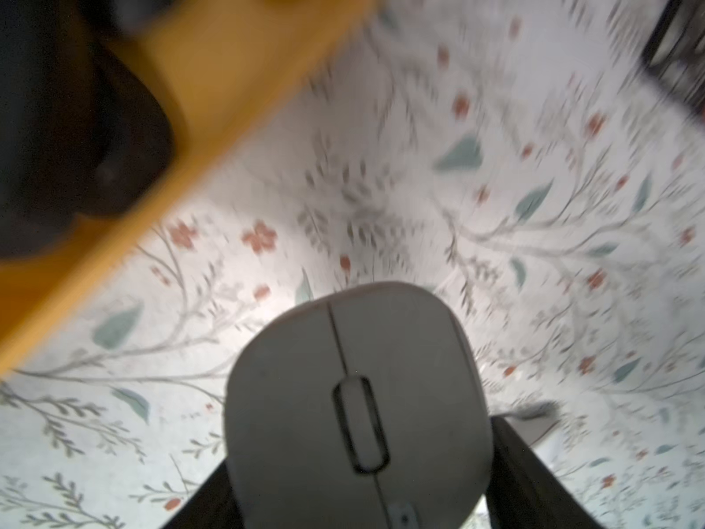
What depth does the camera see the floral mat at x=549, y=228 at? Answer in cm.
19.4 cm
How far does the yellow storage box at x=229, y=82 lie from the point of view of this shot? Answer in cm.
14.1 cm
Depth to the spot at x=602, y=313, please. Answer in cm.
22.5 cm
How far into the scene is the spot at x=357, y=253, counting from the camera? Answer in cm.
17.6 cm
